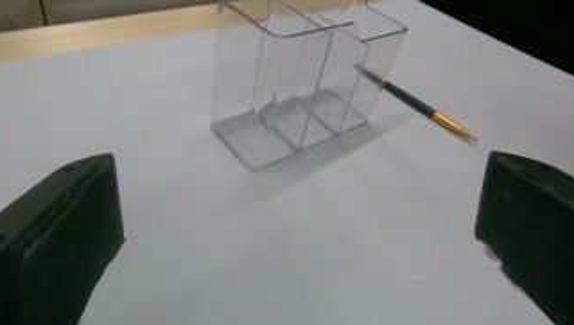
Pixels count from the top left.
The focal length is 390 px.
The range from the camera to the spot at column 61, row 209 is six centimetres.
The spot at column 508, row 135 sits thirty-six centimetres from the camera.
Looking through the camera, the spot at column 20, row 13 is about one hundred twenty-two centimetres away.
